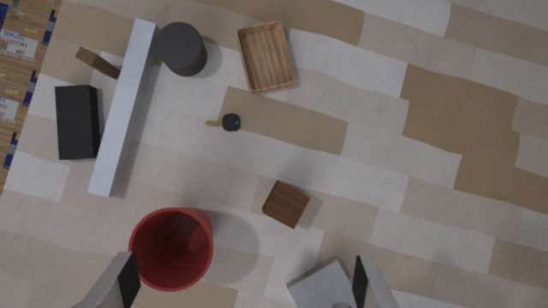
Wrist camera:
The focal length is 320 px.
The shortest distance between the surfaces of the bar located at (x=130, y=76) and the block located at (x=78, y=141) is 0.6 cm.
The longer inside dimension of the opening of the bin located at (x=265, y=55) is 7.1 cm.
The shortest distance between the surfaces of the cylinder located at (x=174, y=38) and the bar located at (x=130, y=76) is 1.0 cm.
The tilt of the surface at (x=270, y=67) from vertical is 90°.
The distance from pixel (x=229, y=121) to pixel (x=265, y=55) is 9.0 cm.
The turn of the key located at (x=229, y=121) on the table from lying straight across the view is 1°.
